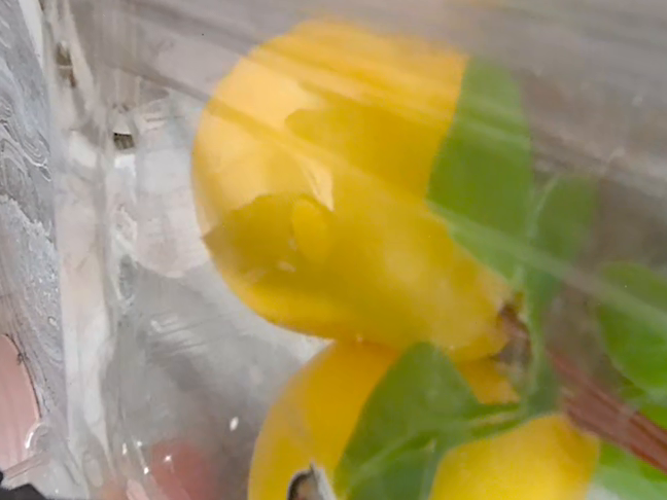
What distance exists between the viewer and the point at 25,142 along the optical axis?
1.256ft

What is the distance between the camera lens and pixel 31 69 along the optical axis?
35.4 centimetres

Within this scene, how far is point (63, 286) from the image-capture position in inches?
14.78

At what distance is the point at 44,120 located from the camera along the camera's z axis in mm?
353

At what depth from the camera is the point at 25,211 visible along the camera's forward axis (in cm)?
40.7

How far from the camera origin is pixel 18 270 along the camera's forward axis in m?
0.439
